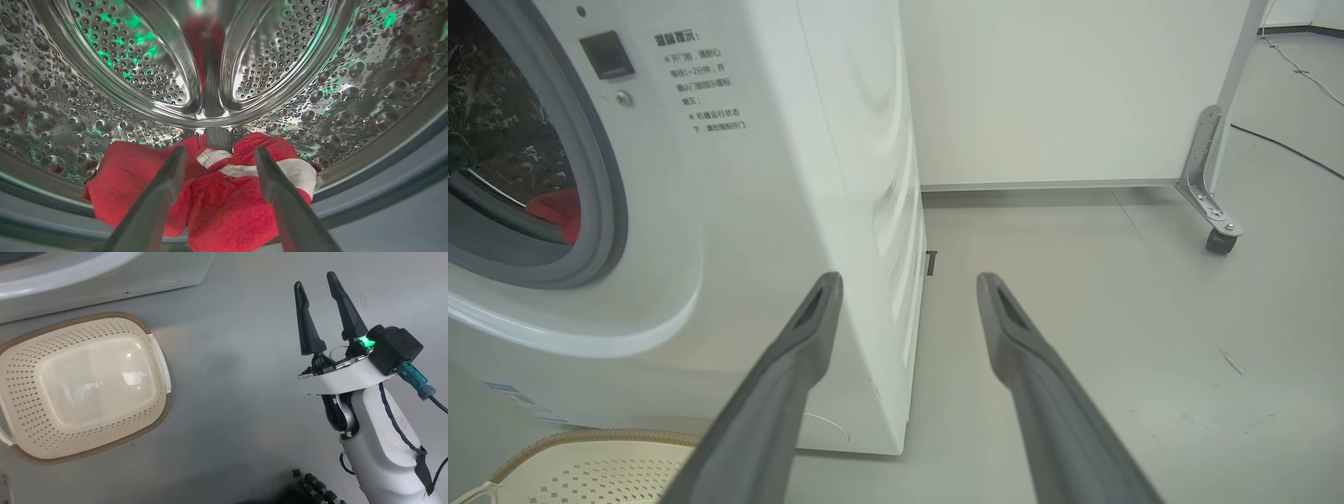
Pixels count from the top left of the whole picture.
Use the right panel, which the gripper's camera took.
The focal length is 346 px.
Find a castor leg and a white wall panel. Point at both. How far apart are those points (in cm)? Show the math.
Castor leg: at (1217, 222), depth ≈ 60.8 cm
White wall panel: at (1043, 91), depth ≈ 64.2 cm
Offset across the image ≈ 39.7 cm
Depth offset = 64.2 − 60.8 = 3.4 cm
Straight-line distance = √(offset across the image² + depth offset²) = √(39.7² + 3.4²) = 39.8 cm
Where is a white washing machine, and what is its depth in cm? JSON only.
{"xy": [785, 209], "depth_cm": 19.2}
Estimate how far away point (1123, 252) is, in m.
0.655
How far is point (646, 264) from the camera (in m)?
0.260
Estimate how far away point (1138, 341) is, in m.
0.499
